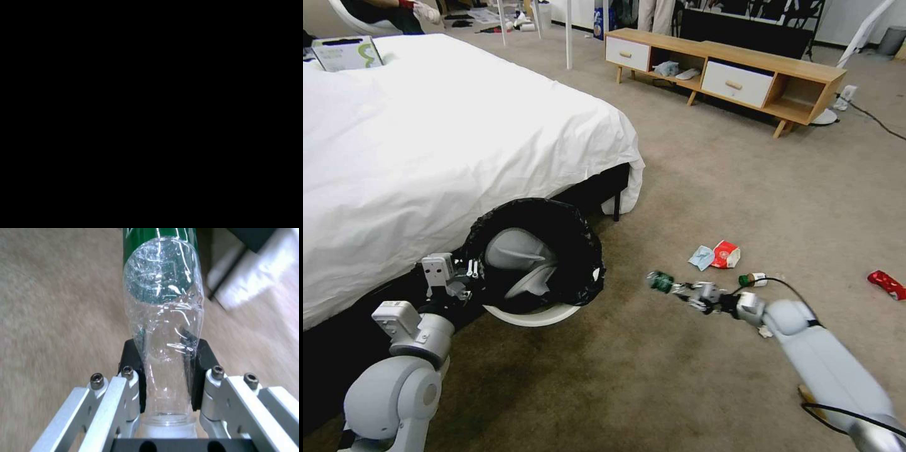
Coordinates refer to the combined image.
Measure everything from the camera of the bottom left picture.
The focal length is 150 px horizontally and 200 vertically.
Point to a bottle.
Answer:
(163, 306)

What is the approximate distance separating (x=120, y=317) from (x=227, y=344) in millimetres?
389

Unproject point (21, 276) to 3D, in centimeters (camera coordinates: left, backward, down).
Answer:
(28.0, -33.2, -10.3)

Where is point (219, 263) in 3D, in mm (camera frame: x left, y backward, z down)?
(-282, -605, -230)

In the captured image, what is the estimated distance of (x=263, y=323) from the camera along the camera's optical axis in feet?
2.495

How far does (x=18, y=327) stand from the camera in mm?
286

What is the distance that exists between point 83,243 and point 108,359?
305 millimetres

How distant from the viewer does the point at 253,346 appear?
2.023 ft

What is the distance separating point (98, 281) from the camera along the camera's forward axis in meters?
0.419

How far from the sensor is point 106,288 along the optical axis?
41.9cm

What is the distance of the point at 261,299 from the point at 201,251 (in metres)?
0.449

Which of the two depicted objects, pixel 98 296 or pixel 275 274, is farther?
pixel 275 274

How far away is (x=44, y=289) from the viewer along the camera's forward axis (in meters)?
0.343

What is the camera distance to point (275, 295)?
1.076m

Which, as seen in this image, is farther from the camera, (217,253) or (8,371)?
(217,253)

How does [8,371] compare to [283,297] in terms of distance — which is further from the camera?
[283,297]

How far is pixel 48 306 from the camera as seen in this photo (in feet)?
1.080

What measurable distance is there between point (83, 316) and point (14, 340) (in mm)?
127
